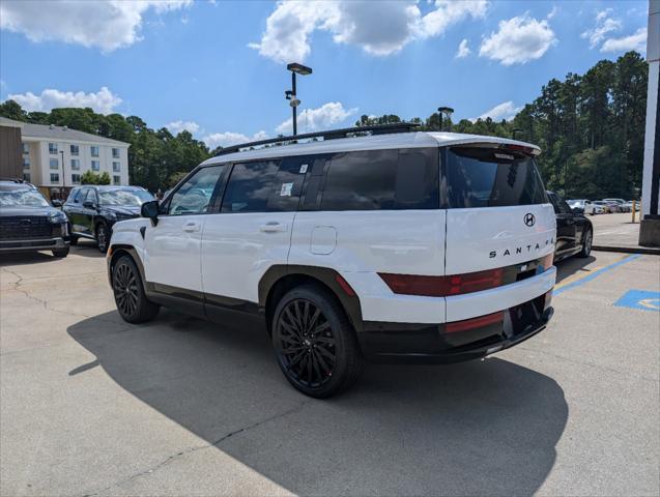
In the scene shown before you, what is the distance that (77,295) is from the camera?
719 cm

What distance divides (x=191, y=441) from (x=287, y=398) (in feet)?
2.74

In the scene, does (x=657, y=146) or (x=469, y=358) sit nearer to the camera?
(x=469, y=358)

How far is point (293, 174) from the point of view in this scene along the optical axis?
3768 mm

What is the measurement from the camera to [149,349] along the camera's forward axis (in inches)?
184

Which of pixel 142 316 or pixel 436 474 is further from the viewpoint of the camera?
pixel 142 316

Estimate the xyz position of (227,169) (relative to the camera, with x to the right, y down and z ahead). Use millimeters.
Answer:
(-982, -759, 4410)

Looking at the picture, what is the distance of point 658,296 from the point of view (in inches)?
267

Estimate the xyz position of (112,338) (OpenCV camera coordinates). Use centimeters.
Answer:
(-239, 98, 506)

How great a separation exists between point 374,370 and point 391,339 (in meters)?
1.17

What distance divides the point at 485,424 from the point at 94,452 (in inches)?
98.9

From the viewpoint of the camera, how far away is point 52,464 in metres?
2.69

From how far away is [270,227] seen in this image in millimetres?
3719

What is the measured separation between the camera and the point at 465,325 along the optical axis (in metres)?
2.94

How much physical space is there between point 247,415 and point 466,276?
5.90ft

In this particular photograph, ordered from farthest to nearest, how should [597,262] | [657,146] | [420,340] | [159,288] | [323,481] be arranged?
[657,146], [597,262], [159,288], [420,340], [323,481]

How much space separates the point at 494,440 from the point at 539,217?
1.69 m

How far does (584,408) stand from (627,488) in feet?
3.14

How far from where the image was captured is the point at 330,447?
2.85 metres

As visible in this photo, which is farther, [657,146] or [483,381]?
[657,146]

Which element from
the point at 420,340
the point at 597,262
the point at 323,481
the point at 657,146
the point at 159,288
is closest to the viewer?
the point at 323,481

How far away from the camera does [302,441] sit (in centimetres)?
292

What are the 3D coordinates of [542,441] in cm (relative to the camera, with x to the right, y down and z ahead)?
(134, 122, 290)
